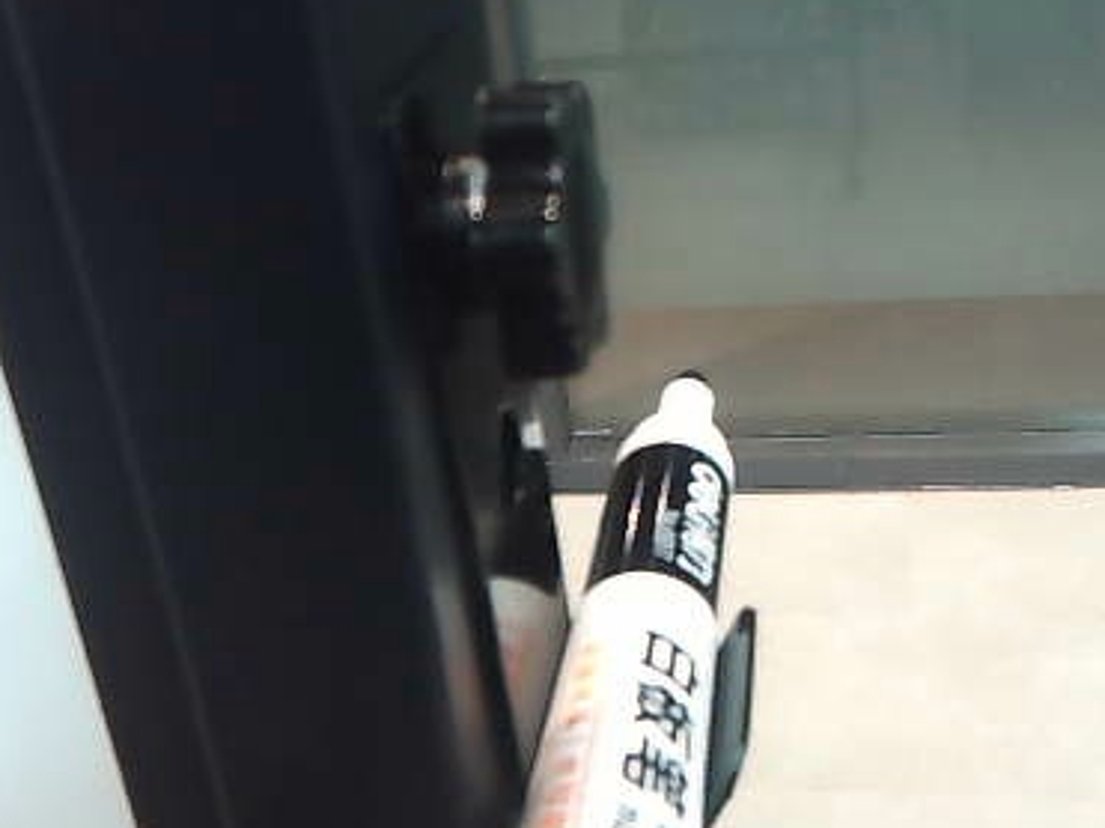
max dimension of the black knob ... 2.1 centimetres.
